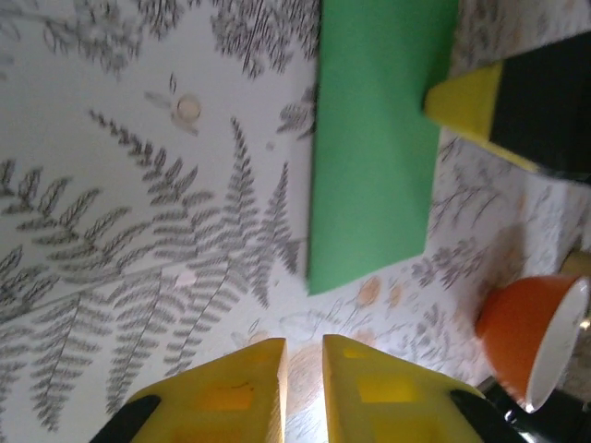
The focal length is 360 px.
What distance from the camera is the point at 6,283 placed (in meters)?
0.094

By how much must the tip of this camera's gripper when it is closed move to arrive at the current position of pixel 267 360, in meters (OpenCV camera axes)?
(-0.009, -0.005, -0.017)

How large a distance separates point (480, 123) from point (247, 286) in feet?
0.414

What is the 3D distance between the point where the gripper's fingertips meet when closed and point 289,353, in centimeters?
8.3

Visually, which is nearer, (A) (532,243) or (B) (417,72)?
(B) (417,72)

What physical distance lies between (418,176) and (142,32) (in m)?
0.153

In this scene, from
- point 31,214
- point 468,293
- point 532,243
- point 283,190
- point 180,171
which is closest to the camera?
point 31,214

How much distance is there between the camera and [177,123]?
0.112 meters

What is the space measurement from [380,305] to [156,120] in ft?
0.522

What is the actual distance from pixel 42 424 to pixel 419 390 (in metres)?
0.114

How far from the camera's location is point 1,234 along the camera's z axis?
0.091m

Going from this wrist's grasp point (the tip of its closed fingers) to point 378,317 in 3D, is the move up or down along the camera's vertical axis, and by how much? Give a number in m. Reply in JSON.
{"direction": "down", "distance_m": 0.022}

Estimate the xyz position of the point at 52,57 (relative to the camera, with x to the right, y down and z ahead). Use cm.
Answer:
(-6.2, -4.1, 8.9)

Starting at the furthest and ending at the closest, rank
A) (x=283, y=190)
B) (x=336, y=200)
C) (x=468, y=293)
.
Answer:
1. (x=468, y=293)
2. (x=336, y=200)
3. (x=283, y=190)

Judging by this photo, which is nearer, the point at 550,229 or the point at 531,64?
the point at 531,64

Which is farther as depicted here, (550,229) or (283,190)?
(550,229)

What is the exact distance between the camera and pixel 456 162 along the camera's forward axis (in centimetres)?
22.6

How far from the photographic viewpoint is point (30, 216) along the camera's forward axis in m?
0.094

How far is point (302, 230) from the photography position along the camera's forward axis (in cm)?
15.7

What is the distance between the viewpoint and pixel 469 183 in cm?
24.4

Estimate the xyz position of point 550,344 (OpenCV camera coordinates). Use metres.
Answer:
(0.226, 0.110, 0.319)

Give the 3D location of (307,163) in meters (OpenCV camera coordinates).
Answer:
(0.004, -0.024, 0.150)

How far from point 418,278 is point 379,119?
0.112 metres

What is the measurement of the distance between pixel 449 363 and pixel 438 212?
0.491 feet

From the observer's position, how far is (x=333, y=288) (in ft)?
0.590

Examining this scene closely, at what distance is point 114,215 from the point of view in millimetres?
107

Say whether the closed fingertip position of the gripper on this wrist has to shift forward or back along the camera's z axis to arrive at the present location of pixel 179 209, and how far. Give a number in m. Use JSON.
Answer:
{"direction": "forward", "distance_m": 0.026}
